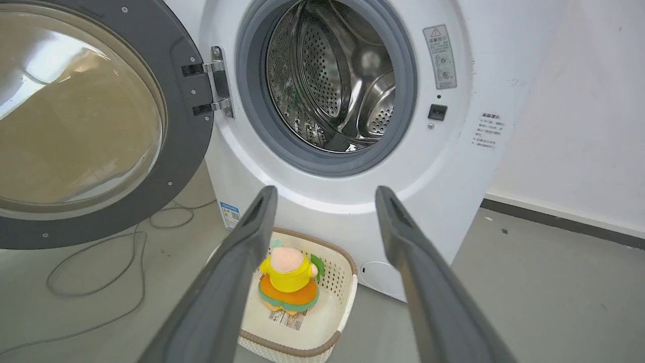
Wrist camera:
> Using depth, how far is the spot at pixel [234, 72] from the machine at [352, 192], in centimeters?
About 32.9 centimeters, straight-line.
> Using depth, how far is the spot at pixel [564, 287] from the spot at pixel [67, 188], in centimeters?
About 111.4 centimeters, straight-line.
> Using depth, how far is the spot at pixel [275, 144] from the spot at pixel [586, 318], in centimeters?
About 85.3 centimeters, straight-line.
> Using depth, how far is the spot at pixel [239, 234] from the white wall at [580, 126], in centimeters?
About 95.7 centimeters, straight-line.
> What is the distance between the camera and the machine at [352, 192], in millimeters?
Estimated at 494 millimeters.
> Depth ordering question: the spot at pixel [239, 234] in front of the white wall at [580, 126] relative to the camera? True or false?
True
